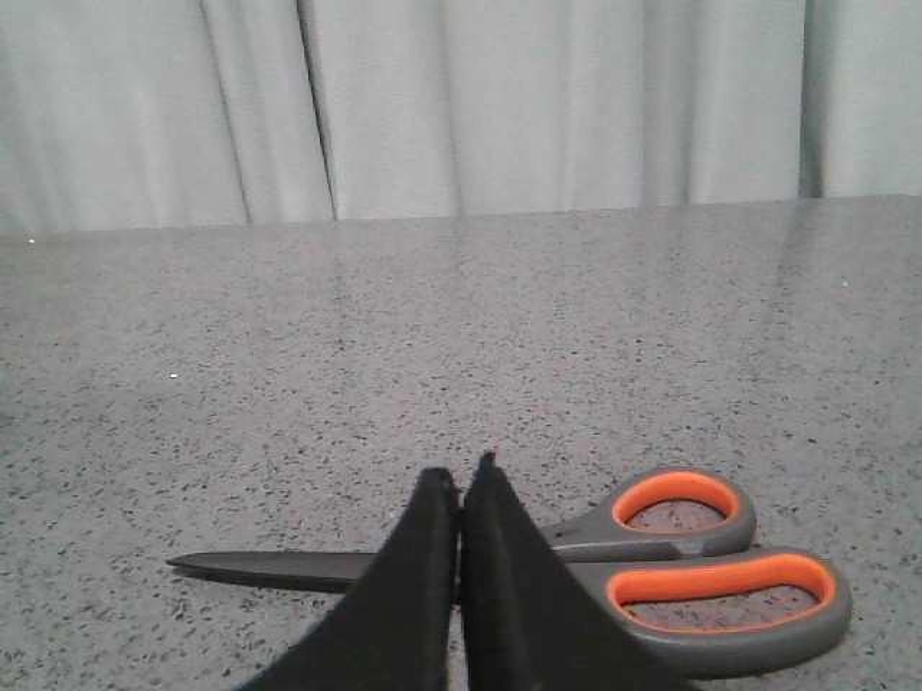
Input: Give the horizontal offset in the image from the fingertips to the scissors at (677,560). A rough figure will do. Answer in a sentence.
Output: Laterally, the scissors at (677,560) lies away from the gripper tips by 7 centimetres to the right.
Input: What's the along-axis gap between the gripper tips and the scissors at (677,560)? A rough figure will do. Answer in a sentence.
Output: Along the tool axis, the scissors at (677,560) sits beyond the tool tip by 7 centimetres.
